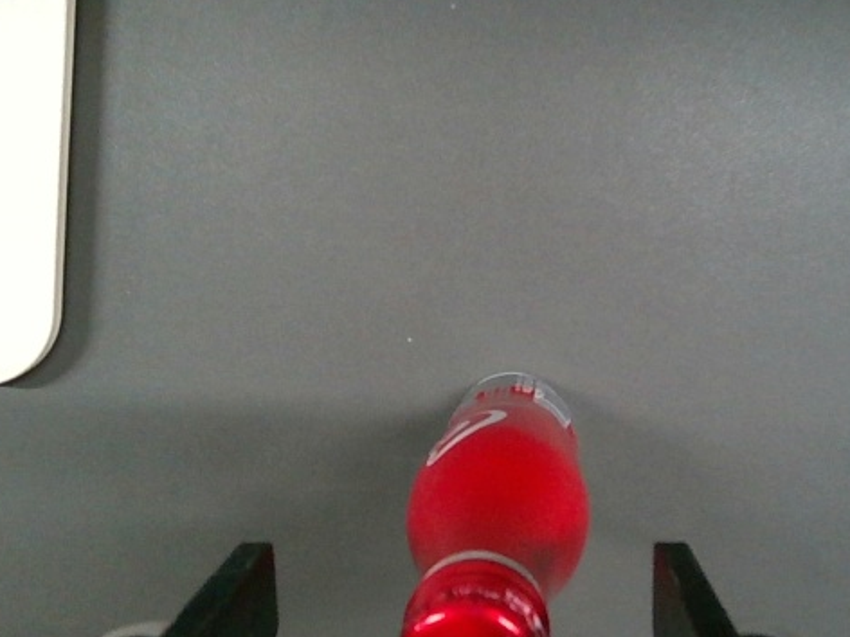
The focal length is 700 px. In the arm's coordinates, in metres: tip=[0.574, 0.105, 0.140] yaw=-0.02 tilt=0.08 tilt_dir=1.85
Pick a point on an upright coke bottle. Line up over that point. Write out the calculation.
Upright coke bottle: pixel (496, 510)
Where the gripper would land: (456, 559)
Offset right in the image ≈ 0.009 m
Offset up in the image ≈ 0.006 m
Image right, in the arm's axes = (cos(yaw), sin(yaw)) = (cos(-0.02), sin(-0.02)) = (1.000, -0.020)
Image up, in the arm's axes = (-sin(yaw), cos(yaw)) = (0.020, 1.000)
Move = offset right · image right + offset up · image up = 0.009 · (1.000, -0.020) + 0.006 · (0.020, 1.000) = (0.009, 0.006) m
Target = tip + move = (0.574, 0.105) + (0.009, 0.006) = (0.583, 0.111) m
Length of the move = √(0.009² + 0.006²) = 0.011 m
Lined up before moving (within 0.02 m)? 0.011 < 0.02, so yes
